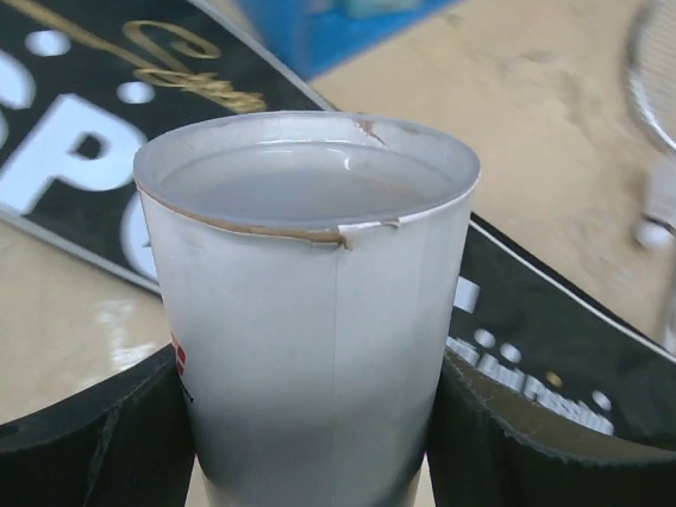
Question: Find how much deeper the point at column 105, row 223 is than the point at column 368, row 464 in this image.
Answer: ~24.8 cm

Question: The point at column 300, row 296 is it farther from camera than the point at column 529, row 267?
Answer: no

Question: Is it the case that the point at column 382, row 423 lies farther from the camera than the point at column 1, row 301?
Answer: no

